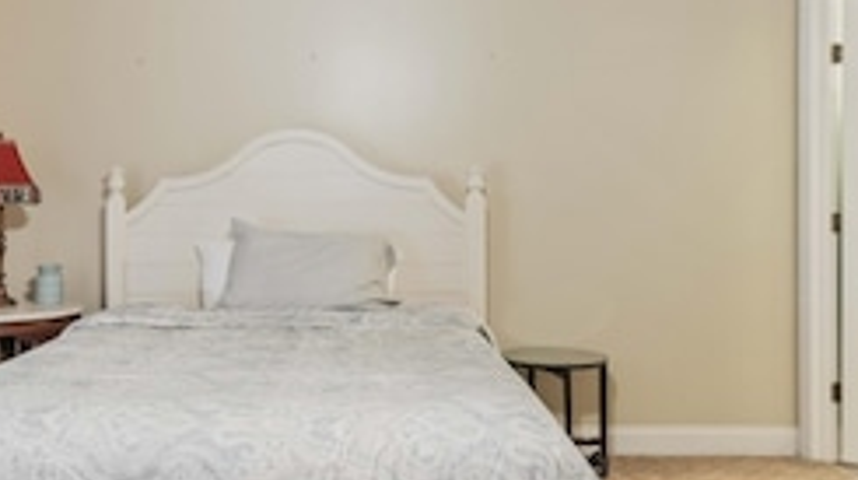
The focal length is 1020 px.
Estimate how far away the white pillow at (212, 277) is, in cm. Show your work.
Edges: (214, 238), (214, 308)
True span ≈ 28.6 cm
Apparent span = 308 − 238 = 70 px
Depth = focal length × true span / apparent span = 1020 × 28.6 / 70 = 416.7 cm
